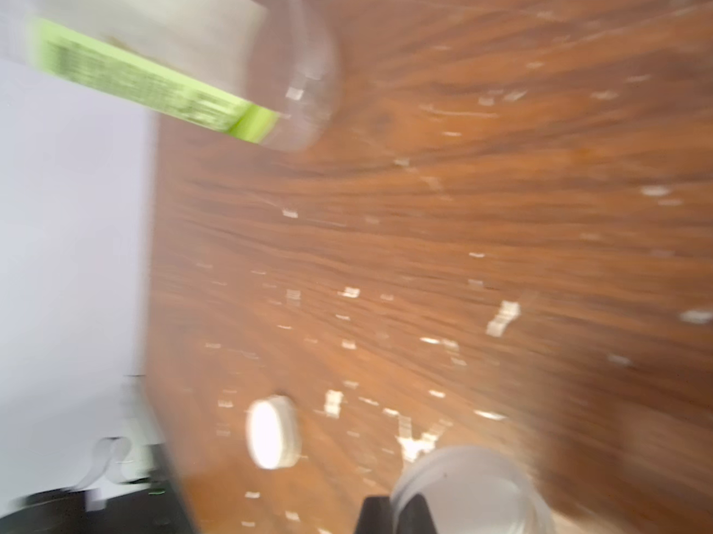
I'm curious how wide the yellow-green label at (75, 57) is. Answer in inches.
0.8 inches
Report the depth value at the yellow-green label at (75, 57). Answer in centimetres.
14.6 centimetres
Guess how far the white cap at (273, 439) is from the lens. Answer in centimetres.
22.3 centimetres
